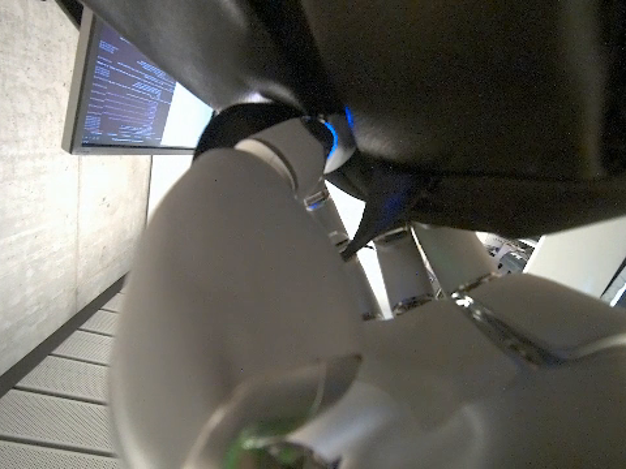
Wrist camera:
the surface at <82, 335> vs the surface at <1, 321>, which is further away -> the surface at <82, 335>
the surface at <26, 222> vs the surface at <150, 186>, which is further away -> the surface at <150, 186>
the surface at <85, 190> vs the surface at <46, 408>, which is further away -> the surface at <85, 190>
The surface at <1, 321> is how far from the surface at <46, 408>? Round it. -> about 15 inches
Measure the straight-line distance from the surface at <29, 35> to the surface at <82, 335>. Round it. -> about 50 inches
